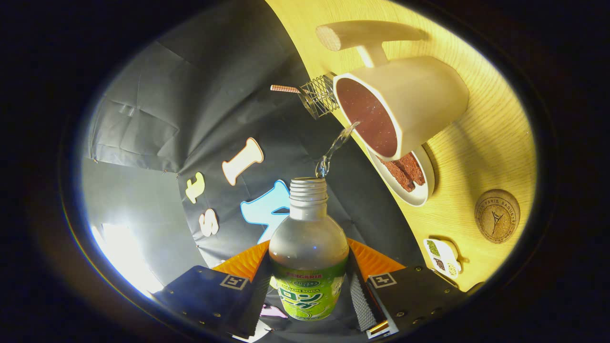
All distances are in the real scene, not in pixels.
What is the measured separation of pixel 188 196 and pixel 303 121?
0.979 m

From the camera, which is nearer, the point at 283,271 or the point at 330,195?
the point at 283,271

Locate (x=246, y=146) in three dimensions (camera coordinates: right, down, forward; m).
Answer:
(-0.325, -0.182, 0.736)

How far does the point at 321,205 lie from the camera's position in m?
0.104

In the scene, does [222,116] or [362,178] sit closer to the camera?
[362,178]

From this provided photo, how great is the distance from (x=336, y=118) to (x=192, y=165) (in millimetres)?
1015

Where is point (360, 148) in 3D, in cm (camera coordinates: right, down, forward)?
(18.9, -12.5, 56.3)

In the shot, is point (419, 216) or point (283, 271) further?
point (419, 216)

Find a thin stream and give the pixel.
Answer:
(336, 148)

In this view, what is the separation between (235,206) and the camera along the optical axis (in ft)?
2.302

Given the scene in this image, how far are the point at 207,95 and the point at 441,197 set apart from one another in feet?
3.487

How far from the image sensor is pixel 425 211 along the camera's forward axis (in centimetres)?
29.5

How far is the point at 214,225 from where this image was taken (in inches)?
29.06

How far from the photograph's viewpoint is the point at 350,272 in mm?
96

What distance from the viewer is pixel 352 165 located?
563 mm

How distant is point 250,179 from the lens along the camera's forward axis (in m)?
0.693

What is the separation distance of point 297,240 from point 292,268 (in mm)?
25

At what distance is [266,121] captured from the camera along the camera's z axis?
28.48 inches
